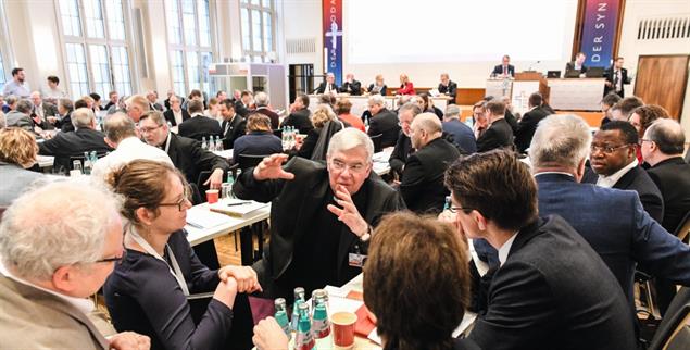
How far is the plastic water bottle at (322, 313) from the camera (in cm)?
150.8
